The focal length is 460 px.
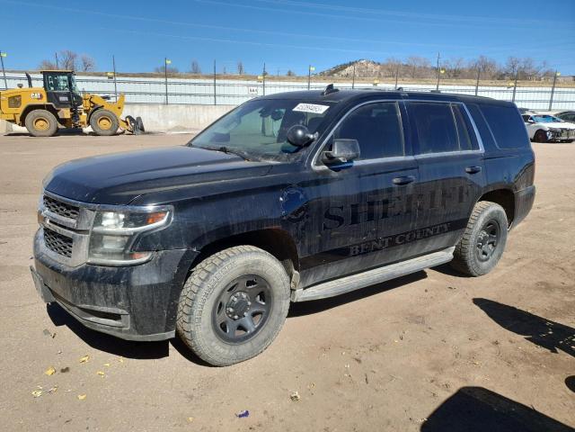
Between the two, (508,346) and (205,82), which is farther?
(205,82)

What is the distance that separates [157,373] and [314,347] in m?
1.17

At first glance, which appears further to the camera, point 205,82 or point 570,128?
point 205,82

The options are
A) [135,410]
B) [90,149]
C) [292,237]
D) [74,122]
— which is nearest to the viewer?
[135,410]

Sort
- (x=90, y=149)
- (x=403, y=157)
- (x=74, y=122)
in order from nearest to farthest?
(x=403, y=157) < (x=90, y=149) < (x=74, y=122)

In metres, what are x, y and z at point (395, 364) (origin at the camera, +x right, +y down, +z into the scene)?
(0.79, 1.08, 3.38)

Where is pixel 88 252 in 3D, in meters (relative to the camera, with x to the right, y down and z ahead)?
(-1.22, 0.22, 2.84)

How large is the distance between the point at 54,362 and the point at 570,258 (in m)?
5.84

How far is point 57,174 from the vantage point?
3.39 metres

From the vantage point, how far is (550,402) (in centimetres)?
297

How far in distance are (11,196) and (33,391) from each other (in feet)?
21.5

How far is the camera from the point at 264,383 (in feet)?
10.2

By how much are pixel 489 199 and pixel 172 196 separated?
12.7ft

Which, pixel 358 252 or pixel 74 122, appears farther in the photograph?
pixel 74 122

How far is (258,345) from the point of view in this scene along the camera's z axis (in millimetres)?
3385

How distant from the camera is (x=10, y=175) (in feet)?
34.6

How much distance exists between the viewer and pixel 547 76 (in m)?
60.7

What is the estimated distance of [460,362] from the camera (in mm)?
3410

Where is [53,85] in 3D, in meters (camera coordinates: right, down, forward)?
(-10.88, -6.07, 21.44)

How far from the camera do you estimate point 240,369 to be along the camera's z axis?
3277mm

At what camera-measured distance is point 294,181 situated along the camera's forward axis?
10.9 feet

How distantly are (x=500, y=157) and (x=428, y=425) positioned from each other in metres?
3.29

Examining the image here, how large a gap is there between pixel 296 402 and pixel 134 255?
1.36 metres
